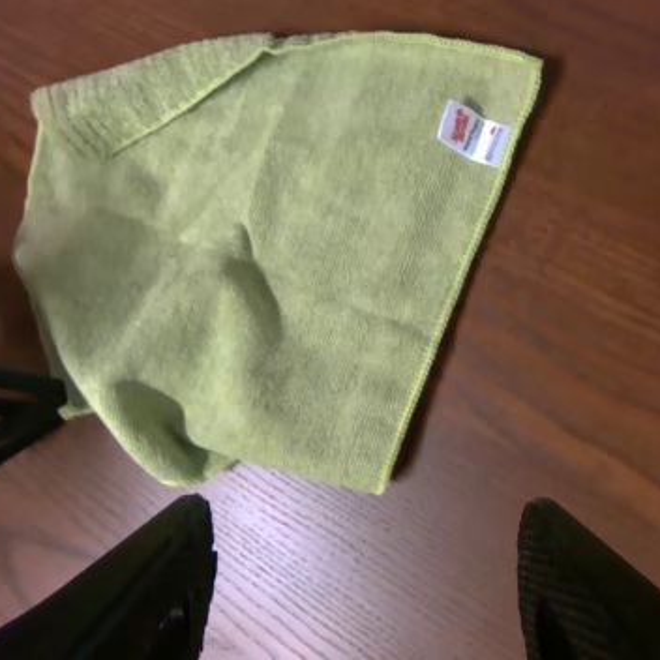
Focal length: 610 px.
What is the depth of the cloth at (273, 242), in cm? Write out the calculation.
Physical span ≈ 23.9 cm
Endpoints: (263, 464), (283, 39)
Span in the image = sqrt((283 - 263)^2 + (464 - 39)^2) = 425 px
Distance from the camera = focal length * physical span / span in the image = 610 * 23.9 / 425 = 34.3 cm
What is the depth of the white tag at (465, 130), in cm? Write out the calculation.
Physical span ≈ 3.6 cm
Endpoints: (442, 120), (505, 149)
Span in the image = sqrt((505 - 442)^2 + (149 - 120)^2) = 69 px
Distance from the camera = focal length * physical span / span in the image = 610 * 3.6 / 69 = 31.8 cm
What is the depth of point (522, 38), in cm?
30.7
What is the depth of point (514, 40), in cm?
30.8
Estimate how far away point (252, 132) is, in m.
0.352
